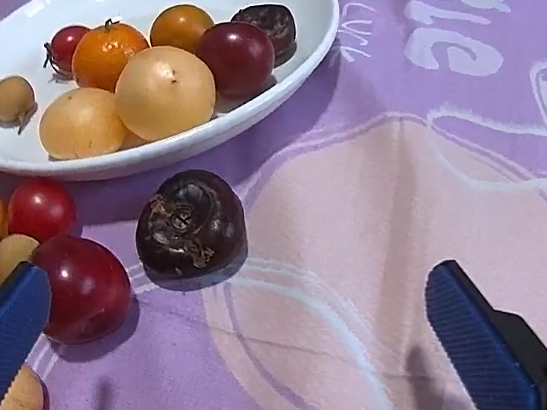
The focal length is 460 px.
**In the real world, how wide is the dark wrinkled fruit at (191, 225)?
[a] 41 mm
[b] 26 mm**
a

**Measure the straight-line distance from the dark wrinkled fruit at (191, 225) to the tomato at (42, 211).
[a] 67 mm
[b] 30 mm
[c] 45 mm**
a

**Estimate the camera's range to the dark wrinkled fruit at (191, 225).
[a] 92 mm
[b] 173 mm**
b

